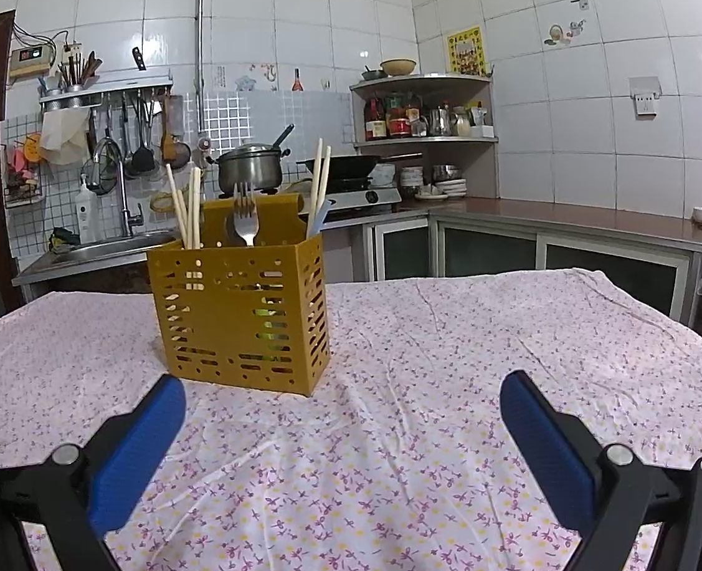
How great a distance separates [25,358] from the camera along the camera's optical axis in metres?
0.354

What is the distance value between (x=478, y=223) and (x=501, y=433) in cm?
121.6

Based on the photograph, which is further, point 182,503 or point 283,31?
point 283,31

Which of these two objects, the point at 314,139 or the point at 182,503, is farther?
the point at 314,139

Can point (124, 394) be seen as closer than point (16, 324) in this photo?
Yes

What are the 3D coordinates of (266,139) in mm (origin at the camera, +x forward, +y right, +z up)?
(1697, -401, 690)

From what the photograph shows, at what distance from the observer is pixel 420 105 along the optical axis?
6.297 ft

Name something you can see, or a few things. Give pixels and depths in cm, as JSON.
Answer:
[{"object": "metal fork", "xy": [246, 220], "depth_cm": 36.1}, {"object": "flowered tablecloth", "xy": [402, 476], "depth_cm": 22.2}, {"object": "bluish handle", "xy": [316, 220], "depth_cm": 34.9}, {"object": "yellow utensil caddy", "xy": [240, 314], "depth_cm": 31.5}]

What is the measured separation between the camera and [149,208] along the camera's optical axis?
1416 mm

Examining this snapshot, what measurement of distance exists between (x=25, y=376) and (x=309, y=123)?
175.5 centimetres

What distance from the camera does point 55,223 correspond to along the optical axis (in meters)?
1.251

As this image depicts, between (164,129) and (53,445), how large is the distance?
1496 millimetres

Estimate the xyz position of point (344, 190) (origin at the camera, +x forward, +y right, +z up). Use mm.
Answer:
(1503, -24, 379)

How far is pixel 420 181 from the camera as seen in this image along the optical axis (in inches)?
79.05

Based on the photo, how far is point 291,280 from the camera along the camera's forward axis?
29.8cm

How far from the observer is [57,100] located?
1054mm

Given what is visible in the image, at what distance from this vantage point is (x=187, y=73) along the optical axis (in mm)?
1411

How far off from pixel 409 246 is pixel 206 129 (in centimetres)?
103.1
